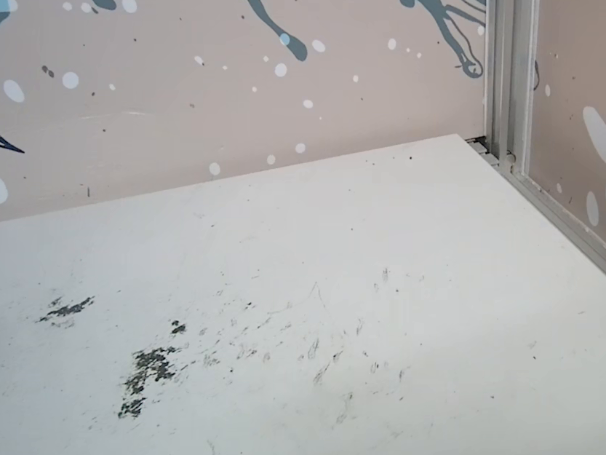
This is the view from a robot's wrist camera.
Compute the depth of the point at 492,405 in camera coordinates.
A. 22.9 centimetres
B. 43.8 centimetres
A
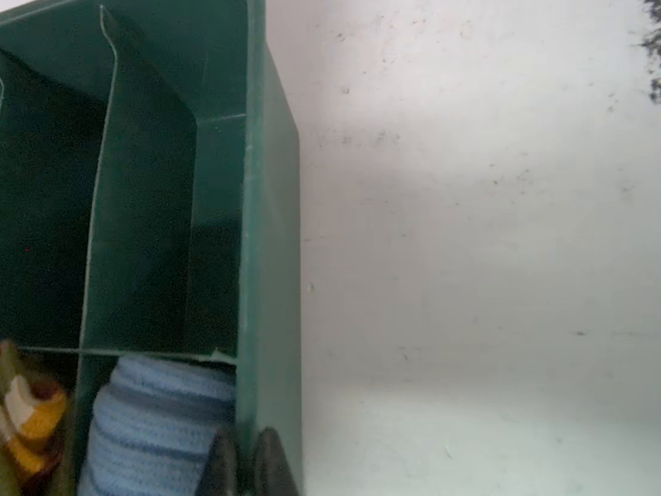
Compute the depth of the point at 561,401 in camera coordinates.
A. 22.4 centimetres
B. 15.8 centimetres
B
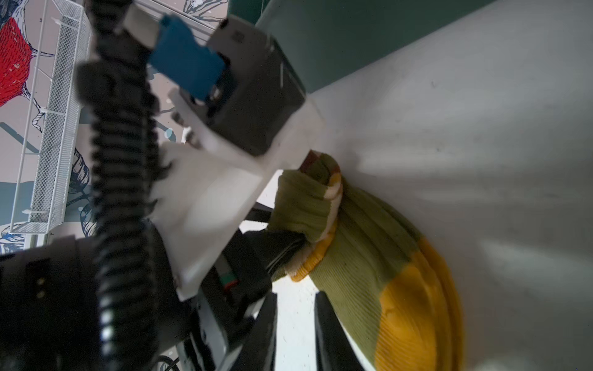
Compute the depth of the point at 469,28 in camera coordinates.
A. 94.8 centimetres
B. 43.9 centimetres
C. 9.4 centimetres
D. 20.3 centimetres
C
